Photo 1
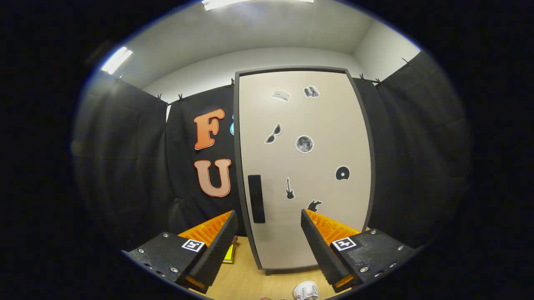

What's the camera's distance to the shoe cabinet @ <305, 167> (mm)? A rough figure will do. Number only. 296
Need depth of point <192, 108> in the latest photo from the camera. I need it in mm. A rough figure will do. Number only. 876
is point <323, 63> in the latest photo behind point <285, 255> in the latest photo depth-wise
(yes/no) Yes
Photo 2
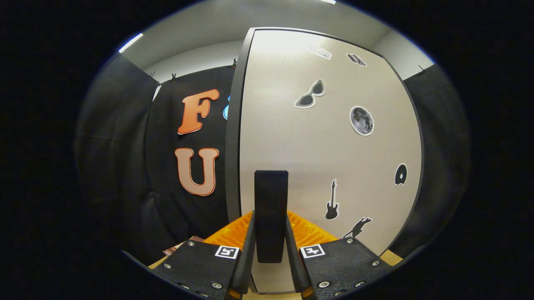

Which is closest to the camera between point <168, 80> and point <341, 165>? point <341, 165>
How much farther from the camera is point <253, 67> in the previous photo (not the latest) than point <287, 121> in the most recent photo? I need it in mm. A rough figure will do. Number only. 887
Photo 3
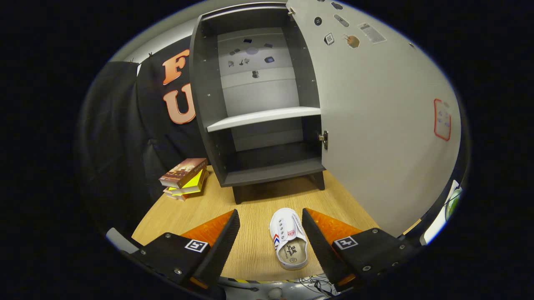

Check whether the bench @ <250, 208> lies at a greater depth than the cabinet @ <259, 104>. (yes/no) No
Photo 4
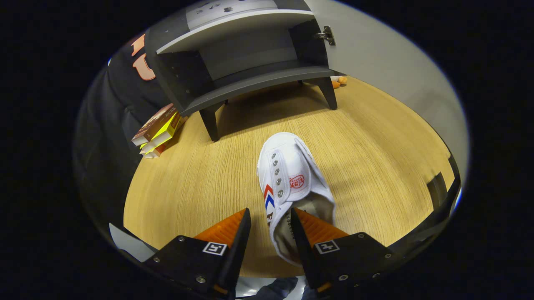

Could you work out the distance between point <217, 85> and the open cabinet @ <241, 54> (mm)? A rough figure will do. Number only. 181
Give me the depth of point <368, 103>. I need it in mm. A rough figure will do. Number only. 295
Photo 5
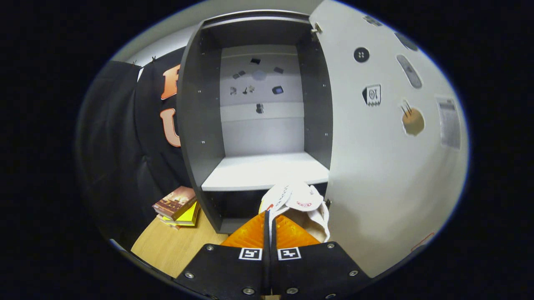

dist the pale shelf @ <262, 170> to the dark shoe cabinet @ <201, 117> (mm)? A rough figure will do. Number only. 236
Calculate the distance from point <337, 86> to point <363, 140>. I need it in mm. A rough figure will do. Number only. 137
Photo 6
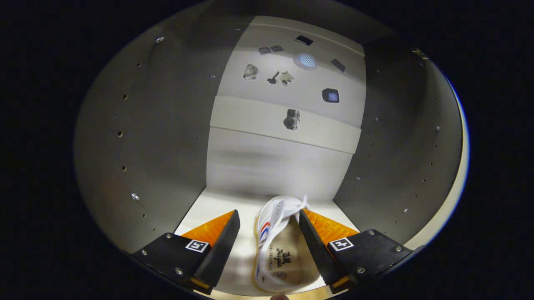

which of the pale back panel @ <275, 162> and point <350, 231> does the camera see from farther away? pale back panel @ <275, 162>
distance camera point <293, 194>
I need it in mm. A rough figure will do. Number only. 305
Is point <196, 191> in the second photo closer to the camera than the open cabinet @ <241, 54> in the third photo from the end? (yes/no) No
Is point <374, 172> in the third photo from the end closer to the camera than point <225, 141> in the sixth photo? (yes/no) Yes
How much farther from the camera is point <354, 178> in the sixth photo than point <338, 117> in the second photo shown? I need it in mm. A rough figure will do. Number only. 131
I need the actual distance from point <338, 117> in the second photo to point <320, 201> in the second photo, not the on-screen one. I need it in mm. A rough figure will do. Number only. 105
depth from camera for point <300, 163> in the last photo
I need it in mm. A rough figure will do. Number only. 284
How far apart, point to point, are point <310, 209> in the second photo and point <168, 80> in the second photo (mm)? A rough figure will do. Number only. 1225
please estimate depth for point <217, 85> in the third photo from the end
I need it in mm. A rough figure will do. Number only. 305
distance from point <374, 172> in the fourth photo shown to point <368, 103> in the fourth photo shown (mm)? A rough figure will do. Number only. 267
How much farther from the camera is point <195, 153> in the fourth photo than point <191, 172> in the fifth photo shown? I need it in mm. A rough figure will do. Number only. 54
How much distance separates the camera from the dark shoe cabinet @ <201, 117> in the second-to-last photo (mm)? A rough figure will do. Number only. 308
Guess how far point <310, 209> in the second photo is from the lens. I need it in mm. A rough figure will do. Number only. 128
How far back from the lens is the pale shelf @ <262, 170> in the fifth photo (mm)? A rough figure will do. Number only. 367
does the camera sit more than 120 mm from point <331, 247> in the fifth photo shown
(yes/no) No
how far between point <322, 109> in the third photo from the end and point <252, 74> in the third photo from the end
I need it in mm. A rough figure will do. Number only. 205
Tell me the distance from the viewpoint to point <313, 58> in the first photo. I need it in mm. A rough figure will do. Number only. 1035
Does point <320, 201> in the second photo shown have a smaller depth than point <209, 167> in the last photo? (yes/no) Yes
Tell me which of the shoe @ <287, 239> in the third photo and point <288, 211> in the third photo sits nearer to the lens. shoe @ <287, 239> in the third photo
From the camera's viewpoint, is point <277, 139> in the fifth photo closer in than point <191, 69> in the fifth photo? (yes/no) No
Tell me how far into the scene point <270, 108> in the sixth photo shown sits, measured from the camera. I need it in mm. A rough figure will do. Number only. 248
